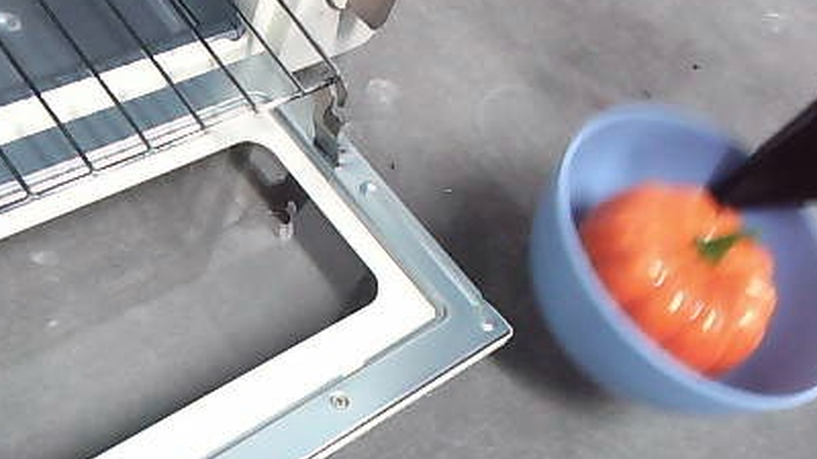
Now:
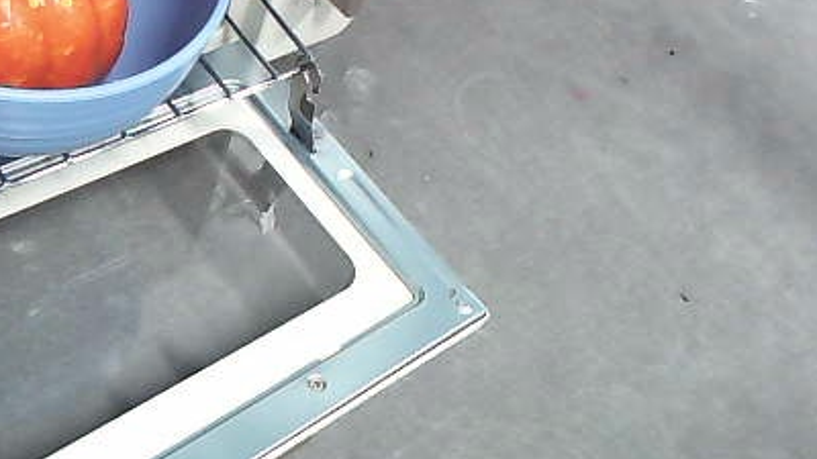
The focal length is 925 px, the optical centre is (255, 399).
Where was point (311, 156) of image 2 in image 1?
[335, 169]
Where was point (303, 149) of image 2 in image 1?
[327, 163]
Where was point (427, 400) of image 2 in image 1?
[448, 417]
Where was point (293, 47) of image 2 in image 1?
[317, 59]
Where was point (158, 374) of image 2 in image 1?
[179, 388]
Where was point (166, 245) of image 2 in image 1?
[187, 257]
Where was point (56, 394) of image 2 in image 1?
[75, 407]
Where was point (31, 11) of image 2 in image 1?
moved
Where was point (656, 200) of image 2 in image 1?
hidden
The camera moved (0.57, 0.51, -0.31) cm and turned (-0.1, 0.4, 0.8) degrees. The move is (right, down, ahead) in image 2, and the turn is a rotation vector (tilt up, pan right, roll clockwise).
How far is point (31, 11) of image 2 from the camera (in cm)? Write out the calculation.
In image 1: it moved, so can't triangulate
Estimated depth ≈ 27.2 cm
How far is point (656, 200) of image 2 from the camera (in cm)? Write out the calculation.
In image 1: hidden, so can't triangulate
Estimated depth ≈ 49.8 cm
